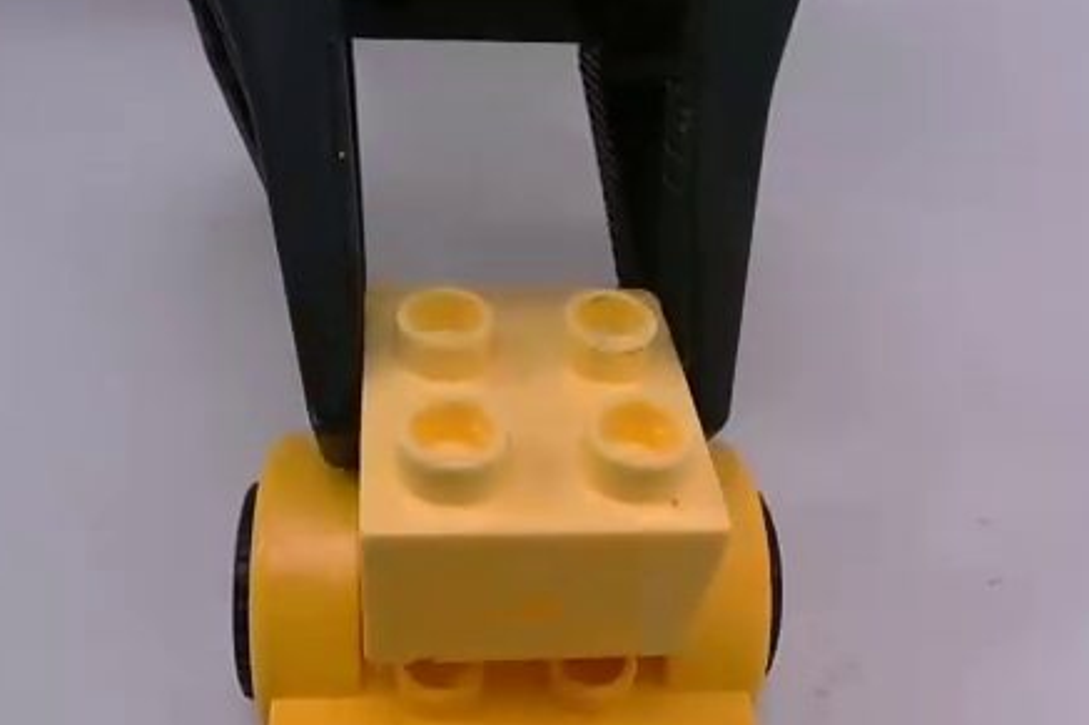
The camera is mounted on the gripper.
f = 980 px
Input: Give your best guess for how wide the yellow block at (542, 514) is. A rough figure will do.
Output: The yellow block at (542, 514) is roughly 3 centimeters across.
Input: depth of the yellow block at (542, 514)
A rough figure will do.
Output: Along the camera's viewing axis, the yellow block at (542, 514) is 9 centimeters out.
